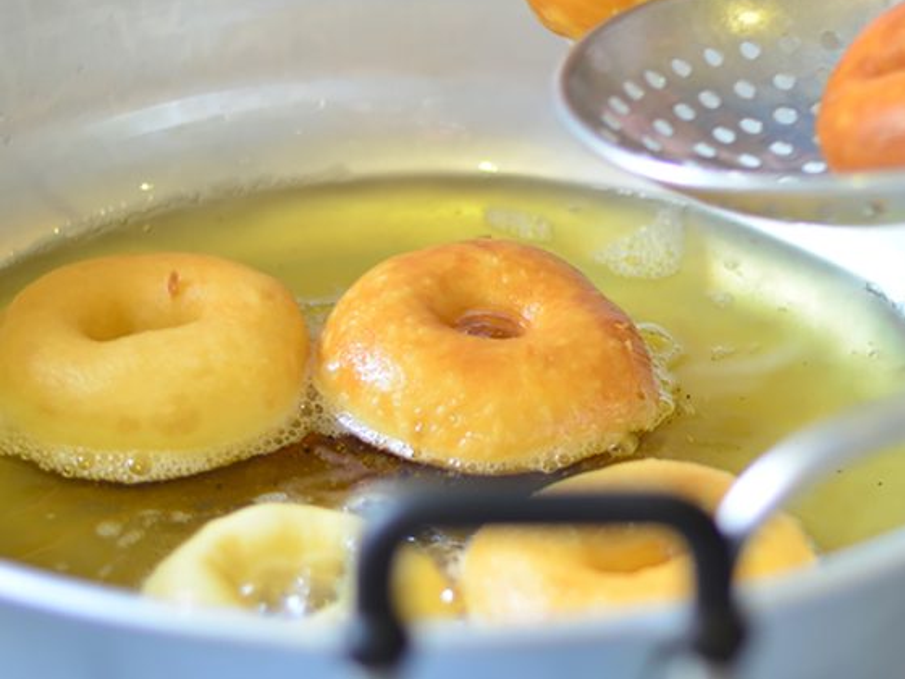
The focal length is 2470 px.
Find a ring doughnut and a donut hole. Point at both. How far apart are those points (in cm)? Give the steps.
Ring doughnut: at (487, 359), depth ≈ 69.9 cm
Donut hole: at (134, 319), depth ≈ 73.6 cm
Difference in the image plane ≈ 10.7 cm
Depth difference = 73.6 - 69.9 = 3.7 cm
Straight-line distance = √(difference in the image plane² + depth difference²) = √(10.7² + 3.7²) = 11.3 cm
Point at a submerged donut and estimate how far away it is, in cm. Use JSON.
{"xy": [610, 553], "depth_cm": 60.3}
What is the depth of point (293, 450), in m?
0.70
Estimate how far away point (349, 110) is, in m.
0.86
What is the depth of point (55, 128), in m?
0.82
